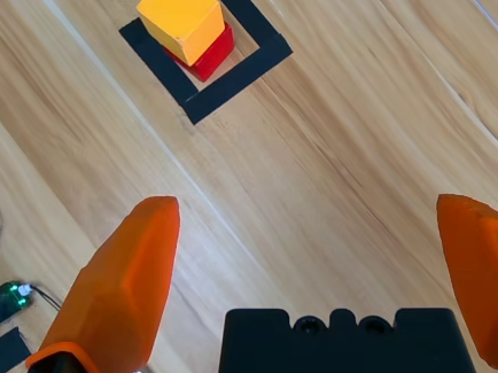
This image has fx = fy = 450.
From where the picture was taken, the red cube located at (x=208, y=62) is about 34 cm away.
